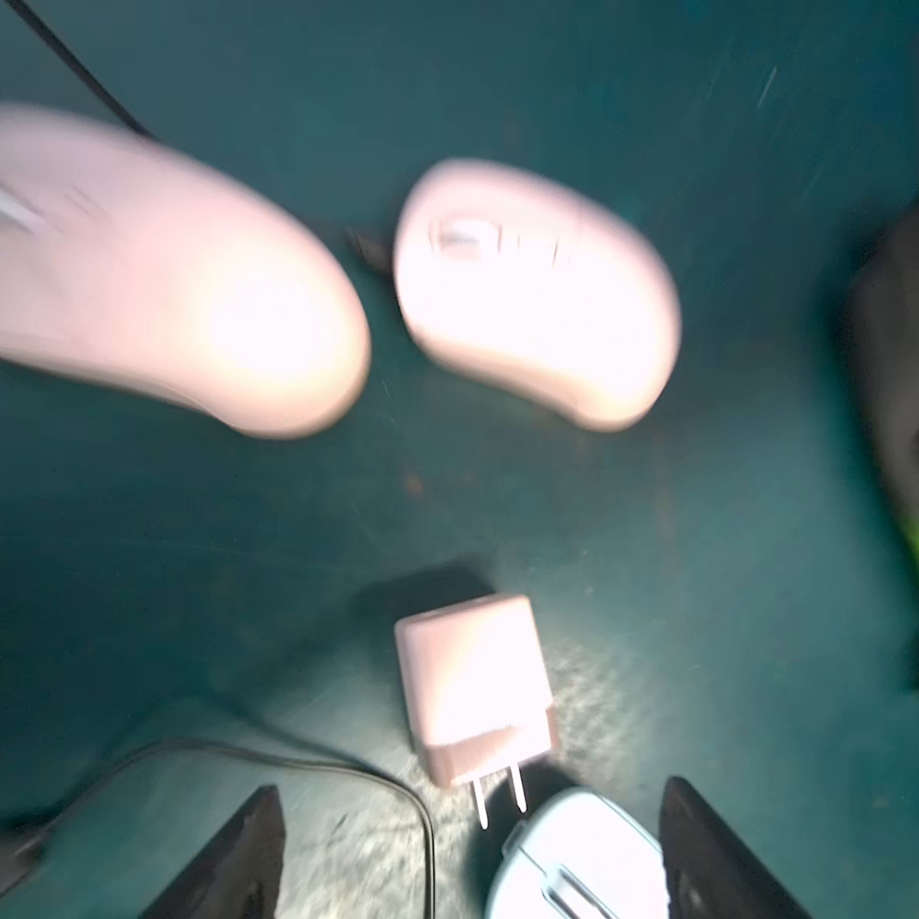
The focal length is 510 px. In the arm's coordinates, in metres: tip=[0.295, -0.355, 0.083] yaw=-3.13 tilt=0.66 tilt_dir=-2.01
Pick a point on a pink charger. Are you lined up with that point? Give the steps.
Pink charger: at (477, 691)
Spot straight below the gripper: (414, 715)
Offset right in the picture ≈ 0.017 m
Offset up in the picture ≈ 0.005 m
Picture right, in the arm's axes = (cos(yaw), sin(yaw)) = (cos(-3.13), sin(-3.13)) = (-1.000, -0.012)
Picture up, in the arm's axes = (-sin(yaw), cos(yaw)) = (0.012, -1.000)
Move = offset right × picture right + offset up × picture up = 0.017 × (-1.000, -0.012) + 0.005 × (0.012, -1.000) = (-0.017, -0.005) m
New position = tip + move = (0.295, -0.355) + (-0.017, -0.005) = (0.278, -0.360) m
Distance to move = √((-0.017)² + (-0.005)²) = 0.018 m
Lined up (within 0.02 m)? 0.018 < 0.02, so yes
